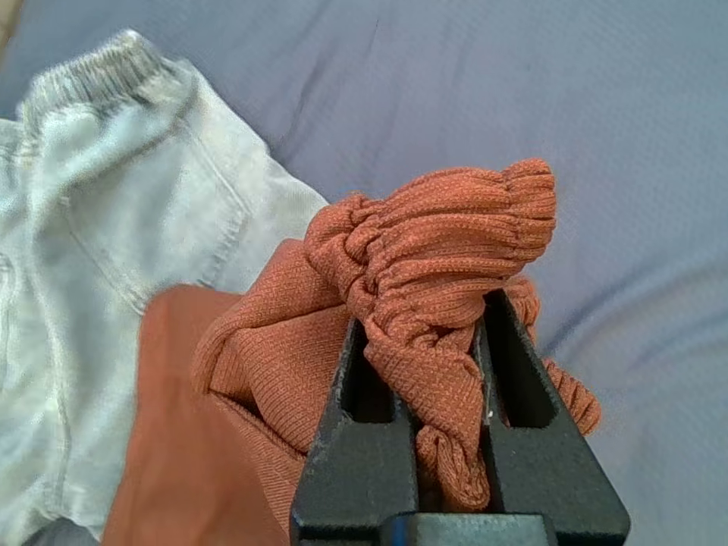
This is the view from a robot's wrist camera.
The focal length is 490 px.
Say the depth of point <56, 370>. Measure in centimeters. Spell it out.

forty centimetres

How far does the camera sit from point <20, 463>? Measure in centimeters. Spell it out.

forty centimetres

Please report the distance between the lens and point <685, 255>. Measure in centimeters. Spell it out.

thirty-seven centimetres

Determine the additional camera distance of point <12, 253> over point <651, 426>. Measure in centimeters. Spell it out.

seven centimetres

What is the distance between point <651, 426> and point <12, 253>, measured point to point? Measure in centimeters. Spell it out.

fifty-three centimetres

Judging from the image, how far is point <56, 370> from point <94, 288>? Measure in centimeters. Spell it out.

seven centimetres

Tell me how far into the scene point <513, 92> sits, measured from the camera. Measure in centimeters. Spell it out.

forty-three centimetres

